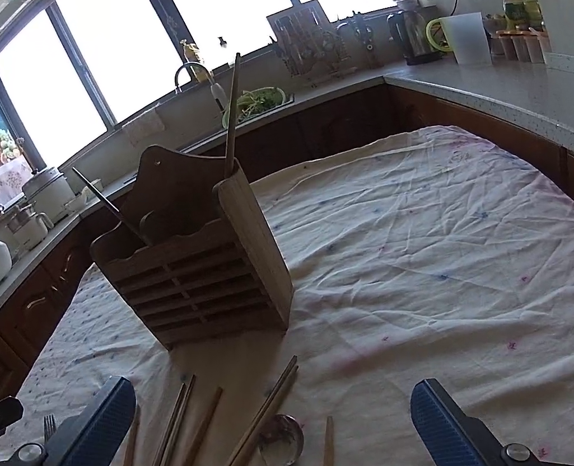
From the camera's point of view, which is nearer: the spot at pixel [274, 147] or the spot at pixel [549, 175]? The spot at pixel [549, 175]
Ranking the spot at pixel [525, 98] and the spot at pixel [354, 413] by distance from the camera, which comes out farther? The spot at pixel [525, 98]
What's nearer the camera in this picture, the spot at pixel [46, 312] or the spot at pixel [542, 433]? The spot at pixel [542, 433]
Where along the depth axis is the spot at pixel [119, 20], counting from the camera? 1.646 m
